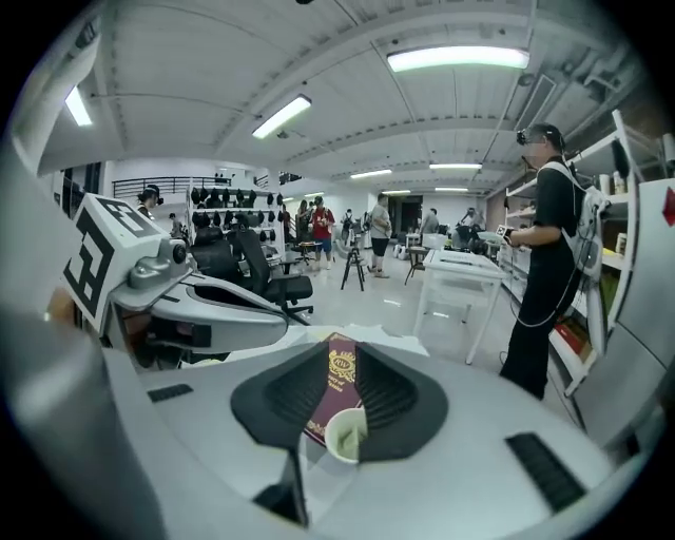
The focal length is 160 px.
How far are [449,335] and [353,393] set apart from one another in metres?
1.662

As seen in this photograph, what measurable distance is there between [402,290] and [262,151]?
438.9 centimetres

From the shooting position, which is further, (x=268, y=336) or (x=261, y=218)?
(x=261, y=218)

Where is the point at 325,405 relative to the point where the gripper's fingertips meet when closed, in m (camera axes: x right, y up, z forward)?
(-0.022, -0.174, 0.103)

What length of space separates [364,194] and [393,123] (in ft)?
9.118

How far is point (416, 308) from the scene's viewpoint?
1.967 m

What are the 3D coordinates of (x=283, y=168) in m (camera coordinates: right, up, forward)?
(-1.658, 2.713, 3.853)

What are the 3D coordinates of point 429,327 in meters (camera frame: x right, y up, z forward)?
(0.948, -0.672, 1.558)

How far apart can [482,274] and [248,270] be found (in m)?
2.431

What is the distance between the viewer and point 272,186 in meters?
3.851

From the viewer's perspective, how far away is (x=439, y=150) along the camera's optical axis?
2939 mm

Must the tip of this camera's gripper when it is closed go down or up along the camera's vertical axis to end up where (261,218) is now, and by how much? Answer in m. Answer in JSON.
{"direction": "up", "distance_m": 1.081}

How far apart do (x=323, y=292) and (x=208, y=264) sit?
1.630 metres

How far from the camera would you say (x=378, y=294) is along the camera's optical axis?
7.847 feet

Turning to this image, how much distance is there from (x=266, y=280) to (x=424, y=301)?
145.0 centimetres

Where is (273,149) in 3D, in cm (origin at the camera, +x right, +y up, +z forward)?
(-164.8, 278.0, 310.8)

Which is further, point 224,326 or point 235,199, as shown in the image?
point 235,199

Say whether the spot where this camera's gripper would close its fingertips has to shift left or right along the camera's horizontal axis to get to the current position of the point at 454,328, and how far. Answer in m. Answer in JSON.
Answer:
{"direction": "right", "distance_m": 1.234}

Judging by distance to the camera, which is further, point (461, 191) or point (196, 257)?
point (461, 191)

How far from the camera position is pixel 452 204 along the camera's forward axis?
4.637 m

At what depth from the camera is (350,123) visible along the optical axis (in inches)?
90.85

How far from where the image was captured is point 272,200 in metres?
3.340

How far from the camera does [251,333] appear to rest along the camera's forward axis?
11.0 cm

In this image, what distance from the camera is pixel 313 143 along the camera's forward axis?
2.908 metres

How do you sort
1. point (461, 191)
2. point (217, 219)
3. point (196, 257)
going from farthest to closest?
point (461, 191)
point (217, 219)
point (196, 257)

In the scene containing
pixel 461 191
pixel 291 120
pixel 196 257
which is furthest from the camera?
pixel 461 191

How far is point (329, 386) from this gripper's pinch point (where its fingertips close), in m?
0.216
